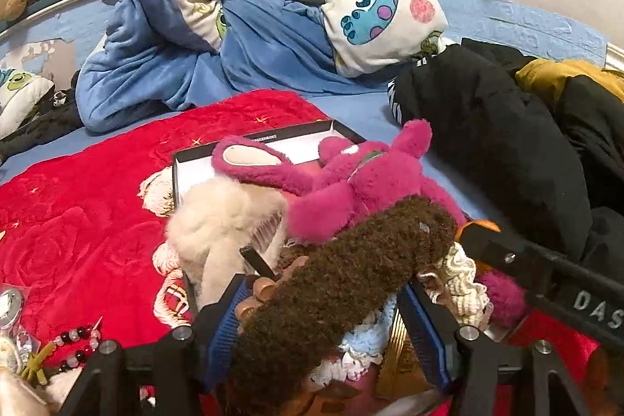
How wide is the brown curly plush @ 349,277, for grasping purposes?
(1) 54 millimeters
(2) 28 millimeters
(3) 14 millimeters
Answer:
2
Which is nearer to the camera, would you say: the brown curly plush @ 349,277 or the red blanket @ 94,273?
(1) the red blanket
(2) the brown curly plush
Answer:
2
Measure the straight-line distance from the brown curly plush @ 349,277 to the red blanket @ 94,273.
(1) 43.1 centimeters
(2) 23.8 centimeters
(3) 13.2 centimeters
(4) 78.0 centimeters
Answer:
2
